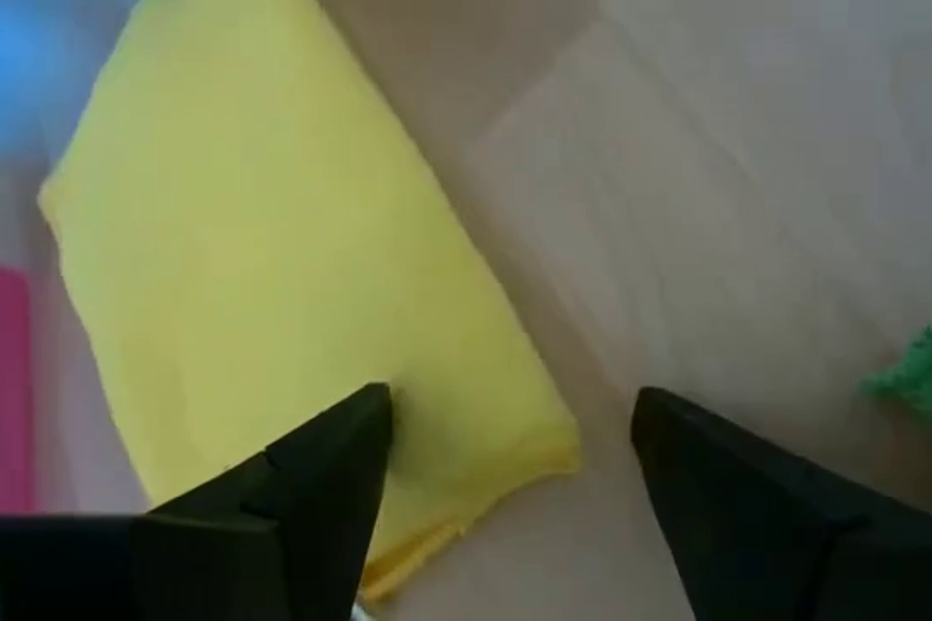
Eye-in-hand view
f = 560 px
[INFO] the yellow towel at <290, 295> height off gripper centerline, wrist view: 0.8 cm up
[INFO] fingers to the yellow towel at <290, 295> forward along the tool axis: 4.9 cm
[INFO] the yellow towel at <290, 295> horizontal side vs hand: left
